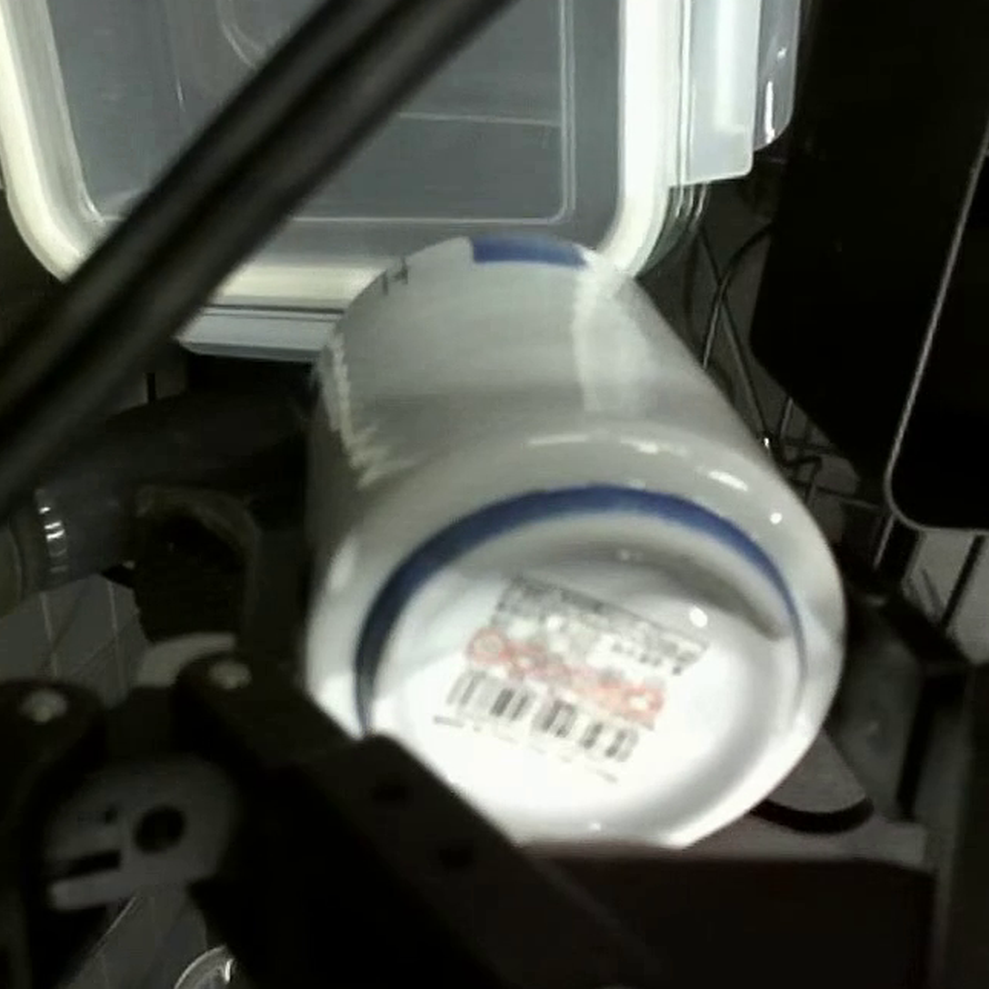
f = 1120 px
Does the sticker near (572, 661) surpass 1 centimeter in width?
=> yes
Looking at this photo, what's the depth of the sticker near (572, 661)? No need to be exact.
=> 14 centimeters
